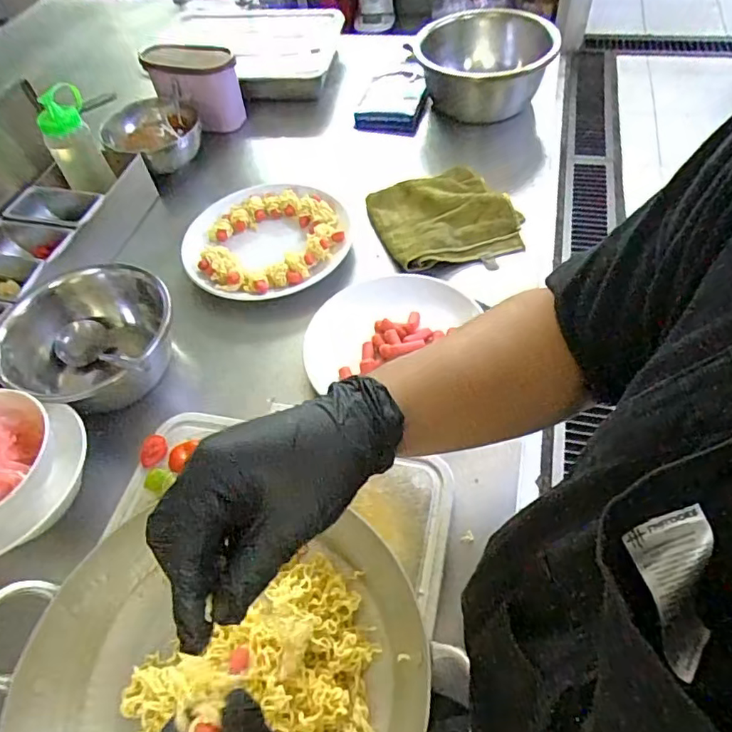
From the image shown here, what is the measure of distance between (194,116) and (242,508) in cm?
103.8

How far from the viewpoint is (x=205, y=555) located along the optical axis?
0.24 meters

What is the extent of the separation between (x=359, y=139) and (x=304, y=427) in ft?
3.04

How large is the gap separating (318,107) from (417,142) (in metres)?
0.29

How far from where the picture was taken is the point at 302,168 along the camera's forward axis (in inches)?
43.89

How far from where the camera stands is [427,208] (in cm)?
83.8

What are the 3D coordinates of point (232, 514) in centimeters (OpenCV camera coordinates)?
(-6.1, 6.8, 24.6)

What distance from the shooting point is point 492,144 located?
1.06 meters

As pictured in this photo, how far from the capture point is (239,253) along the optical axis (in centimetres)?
84.3

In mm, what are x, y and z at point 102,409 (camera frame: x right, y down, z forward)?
(-332, 54, 681)

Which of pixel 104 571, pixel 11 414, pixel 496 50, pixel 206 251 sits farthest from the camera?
pixel 496 50

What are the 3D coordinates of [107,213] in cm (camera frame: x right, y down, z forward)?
(-42.2, -24.8, 87.9)

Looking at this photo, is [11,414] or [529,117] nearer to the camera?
[11,414]

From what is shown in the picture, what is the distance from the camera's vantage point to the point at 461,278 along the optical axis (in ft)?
2.57

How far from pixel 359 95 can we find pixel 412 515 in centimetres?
86.7

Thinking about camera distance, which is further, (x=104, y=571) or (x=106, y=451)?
(x=106, y=451)

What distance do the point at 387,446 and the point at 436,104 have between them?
88.6 centimetres

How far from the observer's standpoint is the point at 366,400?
0.28 m

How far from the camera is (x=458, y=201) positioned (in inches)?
32.82

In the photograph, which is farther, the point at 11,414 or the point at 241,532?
the point at 11,414

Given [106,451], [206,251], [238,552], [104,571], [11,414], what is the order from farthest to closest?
[206,251]
[106,451]
[11,414]
[104,571]
[238,552]

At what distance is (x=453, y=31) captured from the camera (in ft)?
3.32

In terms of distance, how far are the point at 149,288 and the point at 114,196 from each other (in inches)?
8.75
